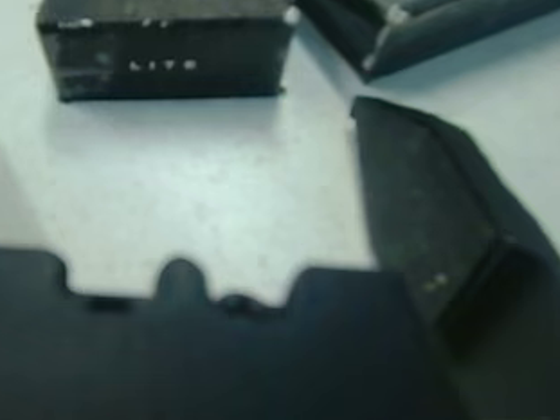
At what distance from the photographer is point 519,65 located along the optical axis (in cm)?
13.7

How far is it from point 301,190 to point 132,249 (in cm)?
3.7

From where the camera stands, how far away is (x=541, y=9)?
140 mm

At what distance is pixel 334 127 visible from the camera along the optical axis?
123 mm

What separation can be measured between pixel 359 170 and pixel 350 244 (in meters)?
0.015

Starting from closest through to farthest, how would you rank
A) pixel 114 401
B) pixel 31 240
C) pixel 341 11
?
pixel 114 401 → pixel 31 240 → pixel 341 11

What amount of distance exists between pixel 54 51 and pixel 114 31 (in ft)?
0.047

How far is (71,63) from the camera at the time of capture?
4.14 inches

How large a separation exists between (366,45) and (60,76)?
6.7cm

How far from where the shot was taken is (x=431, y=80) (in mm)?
132

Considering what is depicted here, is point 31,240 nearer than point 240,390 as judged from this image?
No

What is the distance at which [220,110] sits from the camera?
0.120 meters

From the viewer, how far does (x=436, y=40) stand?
12.7 cm

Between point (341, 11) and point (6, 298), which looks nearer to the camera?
point (6, 298)

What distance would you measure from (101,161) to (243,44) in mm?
39

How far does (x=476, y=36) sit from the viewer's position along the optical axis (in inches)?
5.32

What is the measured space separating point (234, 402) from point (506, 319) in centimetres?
4.6

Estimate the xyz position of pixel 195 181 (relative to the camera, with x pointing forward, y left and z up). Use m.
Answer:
(0.112, 0.017, 0.006)

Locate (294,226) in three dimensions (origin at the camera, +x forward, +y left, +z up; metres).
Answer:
(0.112, -0.003, -0.003)

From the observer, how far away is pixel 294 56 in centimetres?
12.9

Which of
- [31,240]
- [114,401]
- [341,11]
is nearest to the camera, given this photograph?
[114,401]

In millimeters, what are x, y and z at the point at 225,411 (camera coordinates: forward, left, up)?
(46, 5, -17)
